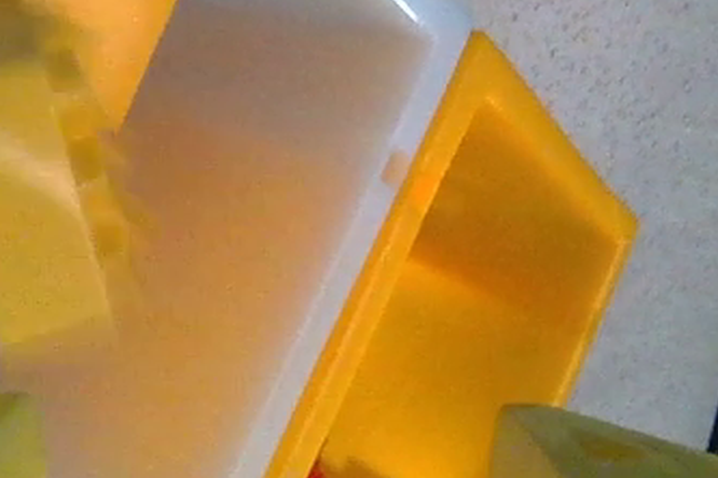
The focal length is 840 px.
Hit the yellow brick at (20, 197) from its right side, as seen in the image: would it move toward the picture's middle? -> no
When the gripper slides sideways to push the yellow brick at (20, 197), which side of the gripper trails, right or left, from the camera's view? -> right
